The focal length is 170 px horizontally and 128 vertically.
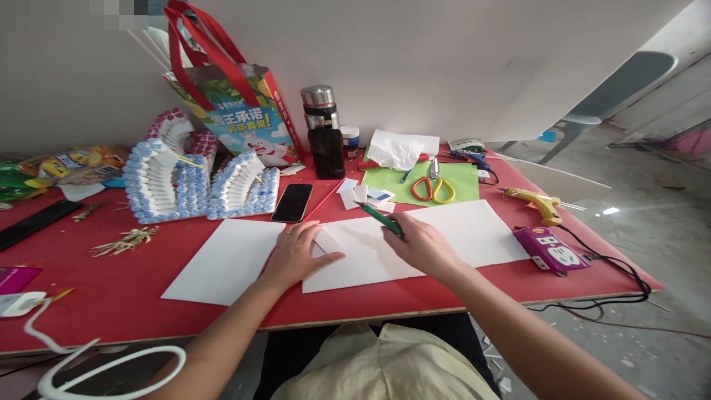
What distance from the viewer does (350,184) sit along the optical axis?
47.0 centimetres

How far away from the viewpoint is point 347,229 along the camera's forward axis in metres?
0.375

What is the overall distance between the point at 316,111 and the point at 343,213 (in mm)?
307

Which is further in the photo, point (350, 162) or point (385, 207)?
point (350, 162)

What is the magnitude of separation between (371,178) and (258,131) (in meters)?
0.313

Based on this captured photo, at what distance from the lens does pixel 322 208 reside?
0.419 meters

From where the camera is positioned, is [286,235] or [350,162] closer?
[286,235]

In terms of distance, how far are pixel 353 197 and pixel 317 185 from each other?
115 mm

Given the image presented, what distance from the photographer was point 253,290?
0.259m

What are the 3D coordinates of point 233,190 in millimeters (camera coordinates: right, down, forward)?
(-291, -32, 414)

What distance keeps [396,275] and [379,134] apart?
479mm

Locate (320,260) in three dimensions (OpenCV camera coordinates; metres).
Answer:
(-0.058, 0.140, 0.303)

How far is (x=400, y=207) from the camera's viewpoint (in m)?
0.411

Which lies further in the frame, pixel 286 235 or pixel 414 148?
pixel 414 148

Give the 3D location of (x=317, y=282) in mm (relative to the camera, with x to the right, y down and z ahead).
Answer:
(-63, 186, 295)

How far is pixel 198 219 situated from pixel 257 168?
0.685 feet

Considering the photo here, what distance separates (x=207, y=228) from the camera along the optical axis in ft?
1.310

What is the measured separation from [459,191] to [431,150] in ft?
0.612

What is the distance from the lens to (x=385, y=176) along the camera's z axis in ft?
1.613

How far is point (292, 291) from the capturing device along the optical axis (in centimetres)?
28.7

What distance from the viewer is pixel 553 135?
137.9cm

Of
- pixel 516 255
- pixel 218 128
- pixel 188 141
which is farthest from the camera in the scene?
pixel 188 141

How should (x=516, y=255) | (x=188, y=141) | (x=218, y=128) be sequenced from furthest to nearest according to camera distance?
(x=188, y=141), (x=218, y=128), (x=516, y=255)
